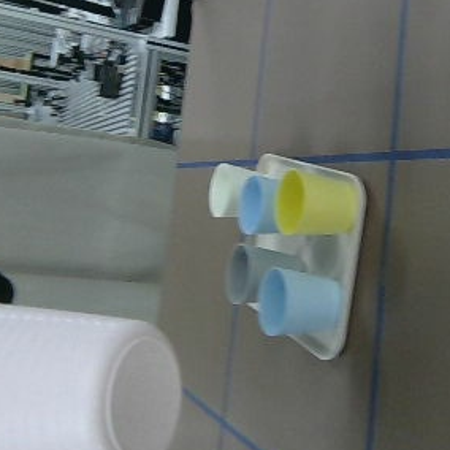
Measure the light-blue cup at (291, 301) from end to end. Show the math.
Physical size ≈ 9.6 cm
Edges: (259, 301), (341, 301)
Apparent size = 341 − 259 = 82 px
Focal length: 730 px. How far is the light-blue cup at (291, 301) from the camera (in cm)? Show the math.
Distance = focal length × physical size / apparent size = 730 × 9.6 / 82 = 85.5 cm
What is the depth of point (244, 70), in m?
1.26
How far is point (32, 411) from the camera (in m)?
0.35
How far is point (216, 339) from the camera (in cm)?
117.6
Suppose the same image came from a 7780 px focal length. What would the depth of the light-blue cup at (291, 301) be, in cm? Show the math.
Distance = focal length × physical size / apparent size = 7780 × 9.6 / 82 = 910.8 cm
